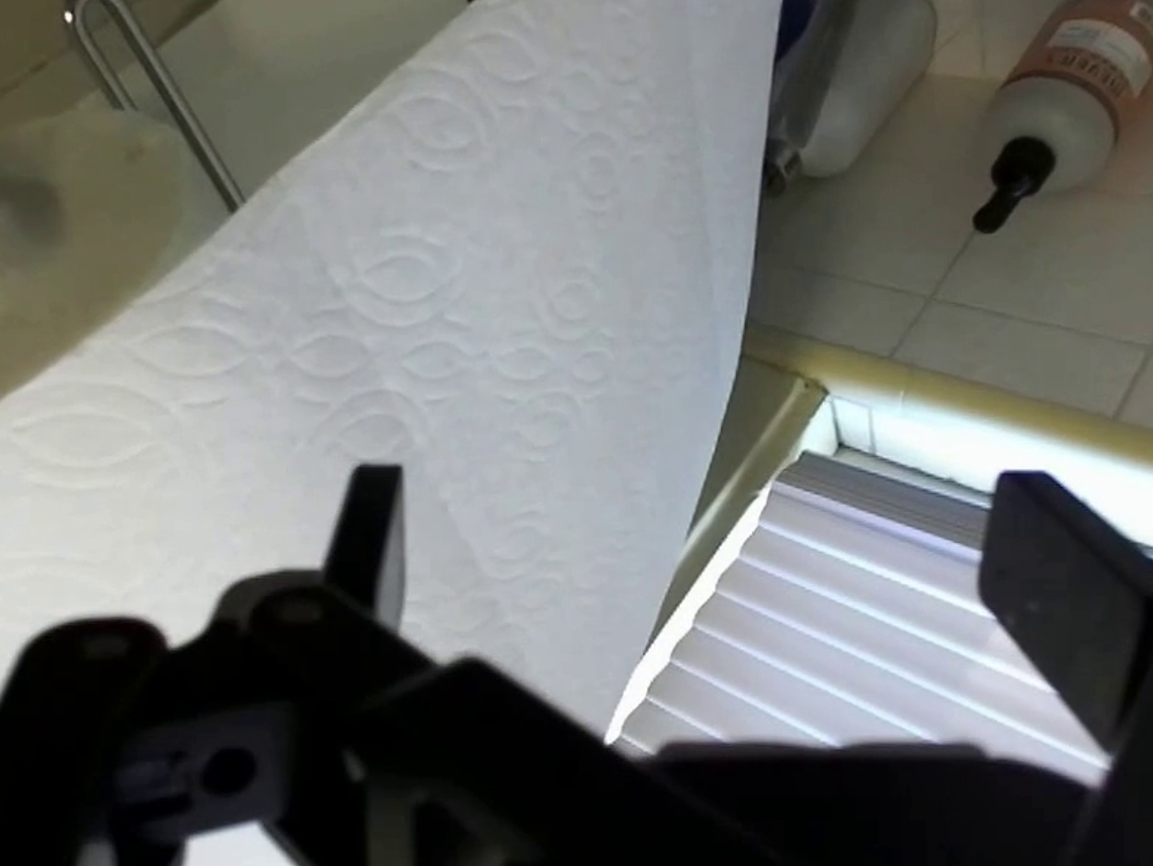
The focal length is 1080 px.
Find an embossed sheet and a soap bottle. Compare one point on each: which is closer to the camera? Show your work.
Embossed sheet: pixel (454, 312), depth ≈ 26.7 cm
Soap bottle: pixel (1063, 105), depth ≈ 56.3 cm
Compare the depths: 26.7 < 56.3
Closer: embossed sheet
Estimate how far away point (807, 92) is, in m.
0.51
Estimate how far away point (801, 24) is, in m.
0.50
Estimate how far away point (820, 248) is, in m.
0.64
